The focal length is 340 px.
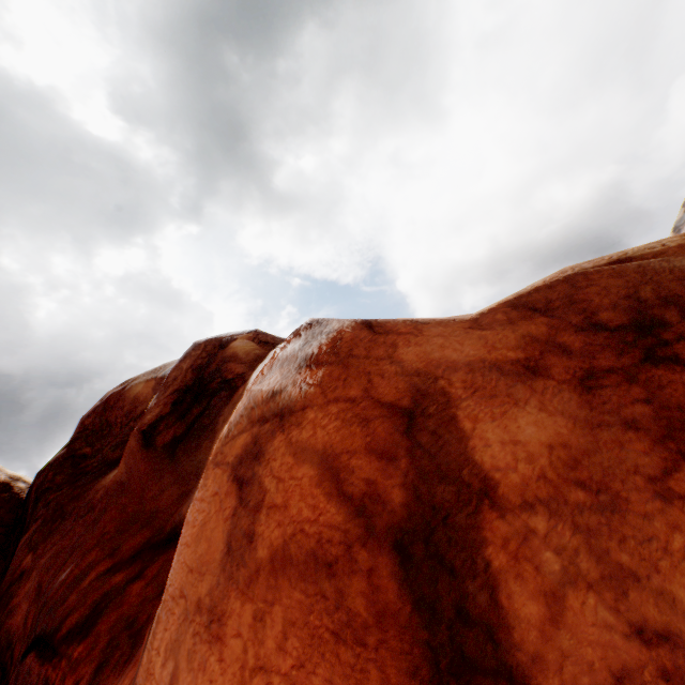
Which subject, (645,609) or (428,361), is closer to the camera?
(645,609)

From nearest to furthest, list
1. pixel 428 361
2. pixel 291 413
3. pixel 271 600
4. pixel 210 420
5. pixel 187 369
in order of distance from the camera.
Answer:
1. pixel 271 600
2. pixel 291 413
3. pixel 428 361
4. pixel 210 420
5. pixel 187 369

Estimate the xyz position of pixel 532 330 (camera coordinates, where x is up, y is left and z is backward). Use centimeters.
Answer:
(15, -224, -404)

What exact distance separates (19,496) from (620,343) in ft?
52.0

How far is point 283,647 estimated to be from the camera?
2.18 m

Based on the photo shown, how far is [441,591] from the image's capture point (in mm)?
1934

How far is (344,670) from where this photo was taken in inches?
75.2

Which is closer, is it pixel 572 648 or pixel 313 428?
pixel 572 648

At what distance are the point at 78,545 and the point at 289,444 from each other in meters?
5.63

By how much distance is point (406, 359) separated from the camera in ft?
12.2

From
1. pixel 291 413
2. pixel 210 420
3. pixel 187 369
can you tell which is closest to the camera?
pixel 291 413

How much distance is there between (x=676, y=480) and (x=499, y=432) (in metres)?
1.17

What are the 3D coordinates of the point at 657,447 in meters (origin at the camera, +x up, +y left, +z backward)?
(-0.85, -2.53, -2.75)

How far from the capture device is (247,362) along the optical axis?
736 cm

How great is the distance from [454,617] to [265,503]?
63.8 inches

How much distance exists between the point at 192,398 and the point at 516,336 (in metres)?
6.38

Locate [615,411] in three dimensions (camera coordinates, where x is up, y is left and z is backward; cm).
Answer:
(-64, -254, -318)

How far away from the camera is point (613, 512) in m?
2.35

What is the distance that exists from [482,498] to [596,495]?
94cm

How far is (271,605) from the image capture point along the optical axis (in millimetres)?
2367

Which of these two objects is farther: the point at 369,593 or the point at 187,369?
the point at 187,369

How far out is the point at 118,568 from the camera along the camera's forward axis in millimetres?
4934

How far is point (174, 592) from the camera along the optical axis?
3062 millimetres
